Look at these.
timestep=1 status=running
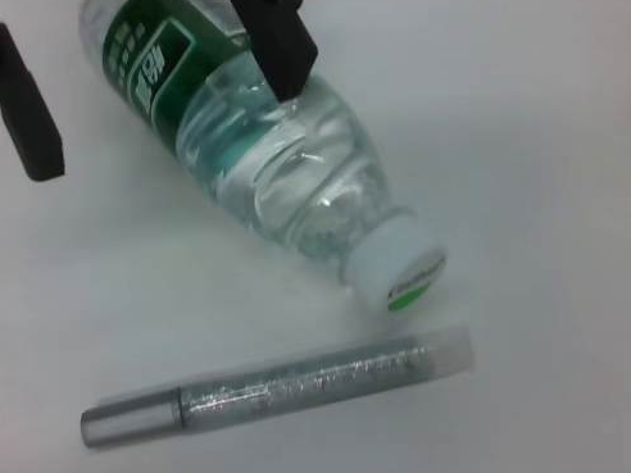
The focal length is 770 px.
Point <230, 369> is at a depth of 10.6 inches.
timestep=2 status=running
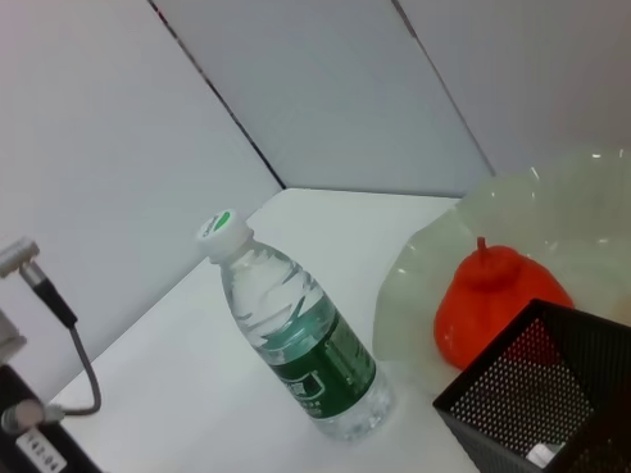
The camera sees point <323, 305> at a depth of 19.7 inches.
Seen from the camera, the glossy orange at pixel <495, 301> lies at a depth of 18.6 inches.
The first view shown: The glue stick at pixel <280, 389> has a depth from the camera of 10.0 inches.
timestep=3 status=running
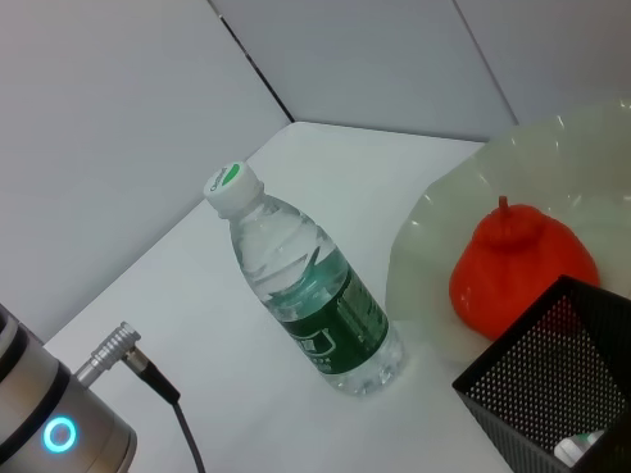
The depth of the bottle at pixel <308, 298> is 18.7 inches.
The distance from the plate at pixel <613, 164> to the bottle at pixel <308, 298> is 8.8 inches.
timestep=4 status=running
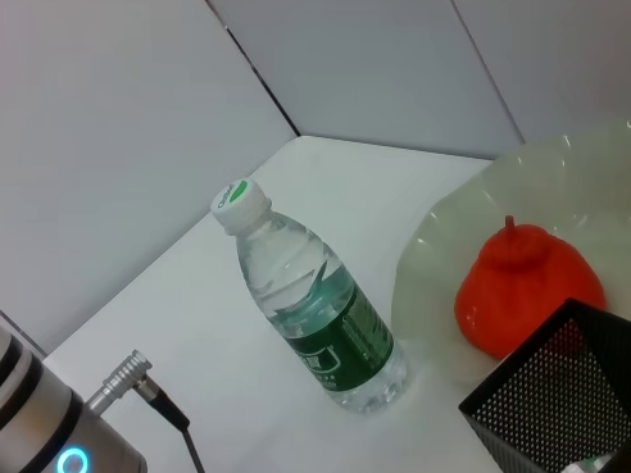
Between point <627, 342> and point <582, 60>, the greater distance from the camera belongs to point <582, 60>.
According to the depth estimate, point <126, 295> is 35.0 inches from the camera.
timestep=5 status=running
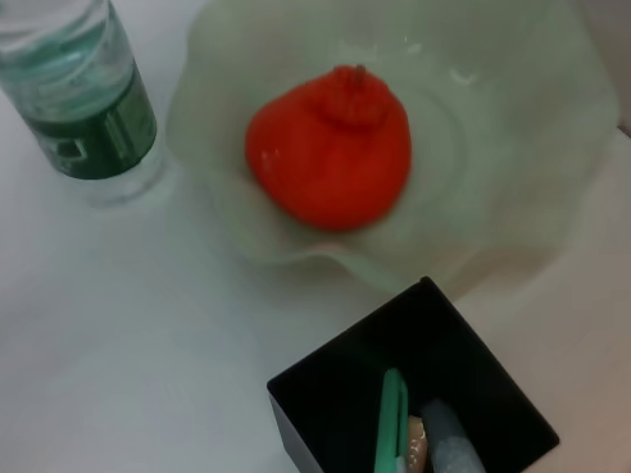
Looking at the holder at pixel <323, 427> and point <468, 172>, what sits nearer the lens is the holder at pixel <323, 427>.
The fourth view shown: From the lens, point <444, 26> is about 23.7 inches away.
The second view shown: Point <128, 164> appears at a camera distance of 36.0 inches.
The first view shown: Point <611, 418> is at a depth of 9.9 inches.
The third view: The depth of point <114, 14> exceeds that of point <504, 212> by 15.7 inches.
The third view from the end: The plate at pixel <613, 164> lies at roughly 20.4 inches from the camera.
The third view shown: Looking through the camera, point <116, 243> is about 36.0 inches away.
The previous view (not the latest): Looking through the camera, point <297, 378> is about 23.4 inches away.
